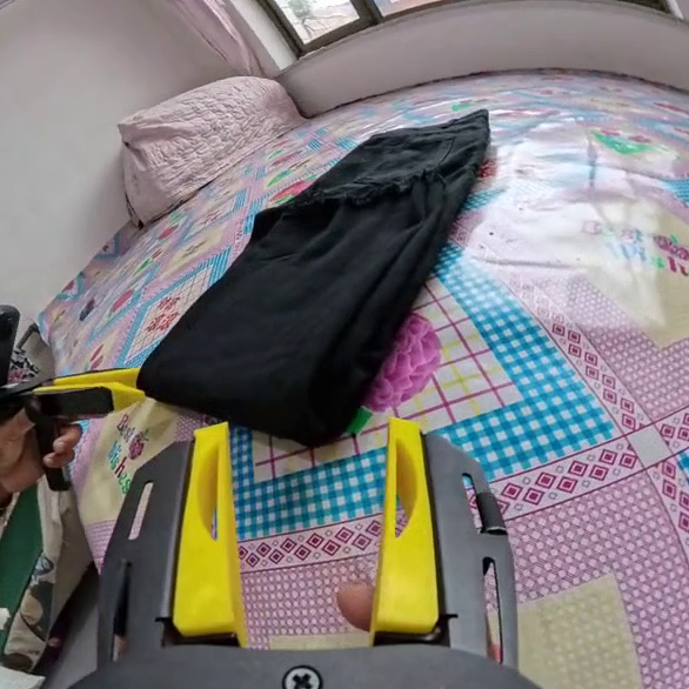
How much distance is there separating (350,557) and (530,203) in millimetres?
397

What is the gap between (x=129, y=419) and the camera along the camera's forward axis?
370 millimetres

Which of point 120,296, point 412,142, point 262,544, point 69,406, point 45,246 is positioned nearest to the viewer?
point 262,544

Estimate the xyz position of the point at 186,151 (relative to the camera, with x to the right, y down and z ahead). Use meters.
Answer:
(-0.792, -1.091, 1.558)

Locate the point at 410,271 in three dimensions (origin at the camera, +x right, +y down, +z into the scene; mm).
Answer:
(56, -64, 284)

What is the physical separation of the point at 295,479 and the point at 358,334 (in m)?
0.11

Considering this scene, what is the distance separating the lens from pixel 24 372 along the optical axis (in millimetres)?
1416

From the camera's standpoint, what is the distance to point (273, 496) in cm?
20.2

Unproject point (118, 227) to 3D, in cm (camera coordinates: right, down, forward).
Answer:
(-143.0, -86.1, 185.7)

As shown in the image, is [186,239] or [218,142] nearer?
[186,239]

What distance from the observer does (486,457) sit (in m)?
0.17

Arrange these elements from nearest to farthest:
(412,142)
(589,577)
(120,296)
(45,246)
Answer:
(589,577), (412,142), (120,296), (45,246)

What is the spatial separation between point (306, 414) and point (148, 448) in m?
0.22

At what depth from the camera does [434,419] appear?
199 millimetres

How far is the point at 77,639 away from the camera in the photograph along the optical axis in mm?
812

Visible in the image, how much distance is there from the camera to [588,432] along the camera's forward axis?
6.12 inches

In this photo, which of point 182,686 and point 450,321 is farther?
point 450,321

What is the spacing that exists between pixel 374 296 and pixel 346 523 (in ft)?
0.55

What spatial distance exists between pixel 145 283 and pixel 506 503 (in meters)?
0.93

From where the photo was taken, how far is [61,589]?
834 millimetres

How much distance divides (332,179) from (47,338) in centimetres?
198.0

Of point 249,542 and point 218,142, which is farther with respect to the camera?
point 218,142

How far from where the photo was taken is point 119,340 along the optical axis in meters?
0.61
